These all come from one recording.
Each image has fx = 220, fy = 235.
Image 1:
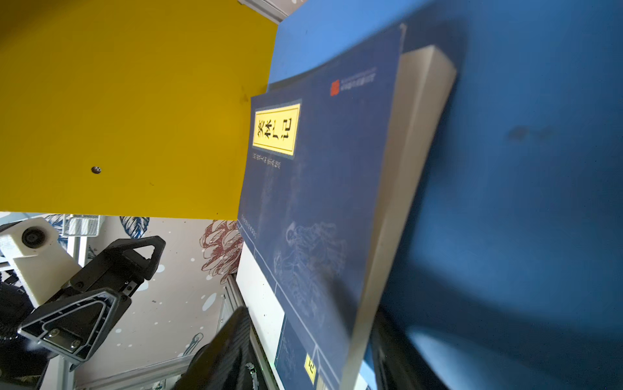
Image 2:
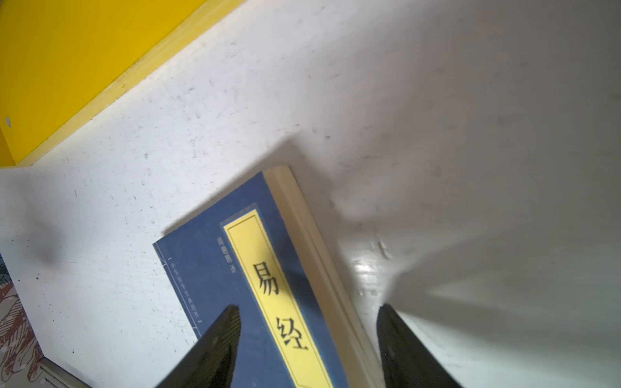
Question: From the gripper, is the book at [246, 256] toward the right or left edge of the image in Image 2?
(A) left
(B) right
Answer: (A)

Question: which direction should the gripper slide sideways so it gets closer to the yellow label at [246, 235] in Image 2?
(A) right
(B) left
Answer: (B)

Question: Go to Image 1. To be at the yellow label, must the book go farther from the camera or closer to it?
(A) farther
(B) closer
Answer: (A)

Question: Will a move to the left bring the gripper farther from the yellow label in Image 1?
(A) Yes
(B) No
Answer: (B)

